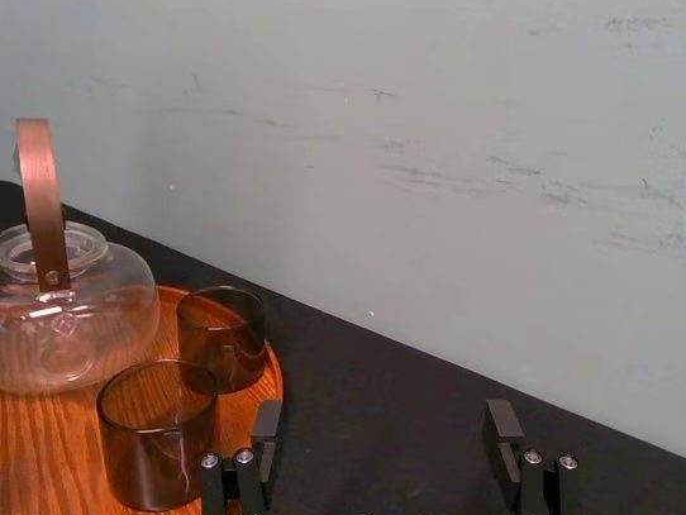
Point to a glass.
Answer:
(223, 334)

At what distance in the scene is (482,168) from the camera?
399 mm

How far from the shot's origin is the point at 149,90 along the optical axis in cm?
59.6

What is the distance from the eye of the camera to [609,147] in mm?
345

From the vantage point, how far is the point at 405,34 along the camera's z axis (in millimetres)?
407

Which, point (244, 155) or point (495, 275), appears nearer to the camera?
point (495, 275)

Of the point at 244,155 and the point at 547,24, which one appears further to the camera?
the point at 244,155

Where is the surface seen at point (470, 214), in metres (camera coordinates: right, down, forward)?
(0.107, -0.036, 0.415)

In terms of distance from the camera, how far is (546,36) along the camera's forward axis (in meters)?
0.349

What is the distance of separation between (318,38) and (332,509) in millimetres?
382

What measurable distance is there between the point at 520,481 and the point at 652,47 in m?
0.307

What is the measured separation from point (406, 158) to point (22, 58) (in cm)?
61.9

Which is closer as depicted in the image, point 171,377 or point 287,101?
point 171,377

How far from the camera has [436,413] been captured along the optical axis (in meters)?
0.382

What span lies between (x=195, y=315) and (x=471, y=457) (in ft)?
0.764

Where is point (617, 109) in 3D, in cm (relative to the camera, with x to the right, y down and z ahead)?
(19.0, -10.3, 33.6)

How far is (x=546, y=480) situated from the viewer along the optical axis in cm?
14.3

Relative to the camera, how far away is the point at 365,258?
0.486 m
